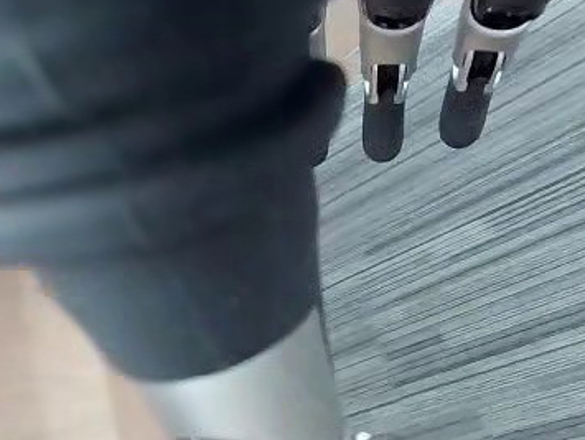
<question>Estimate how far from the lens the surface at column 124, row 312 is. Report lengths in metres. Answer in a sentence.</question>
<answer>The distance between the lens and the surface at column 124, row 312 is 0.055 m.</answer>
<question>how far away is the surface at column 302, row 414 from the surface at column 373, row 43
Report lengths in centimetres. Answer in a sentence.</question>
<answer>Between the surface at column 373, row 43 and the surface at column 302, row 414, the distance is 12.9 cm.</answer>
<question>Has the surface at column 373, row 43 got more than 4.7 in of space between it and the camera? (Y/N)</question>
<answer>Y.</answer>
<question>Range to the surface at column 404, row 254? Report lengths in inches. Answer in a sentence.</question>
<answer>The surface at column 404, row 254 has a depth from the camera of 25.9 in.</answer>
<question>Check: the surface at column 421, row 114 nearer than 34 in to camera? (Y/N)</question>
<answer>Y.</answer>
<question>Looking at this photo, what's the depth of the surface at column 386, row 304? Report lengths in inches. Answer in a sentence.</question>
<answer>The depth of the surface at column 386, row 304 is 26.1 in.</answer>
